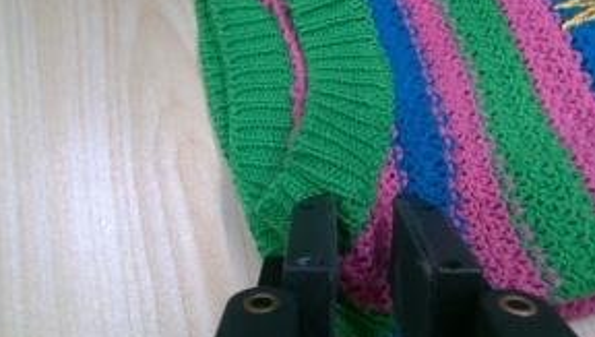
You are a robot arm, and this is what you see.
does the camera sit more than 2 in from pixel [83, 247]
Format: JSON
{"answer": true}
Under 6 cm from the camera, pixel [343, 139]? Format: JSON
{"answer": false}
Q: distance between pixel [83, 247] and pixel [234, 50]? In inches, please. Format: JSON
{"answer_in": 2.7}
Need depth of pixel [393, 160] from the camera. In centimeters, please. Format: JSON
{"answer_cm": 9.7}
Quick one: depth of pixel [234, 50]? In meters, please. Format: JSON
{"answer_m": 0.136}
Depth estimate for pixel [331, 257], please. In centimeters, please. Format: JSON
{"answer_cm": 7.0}
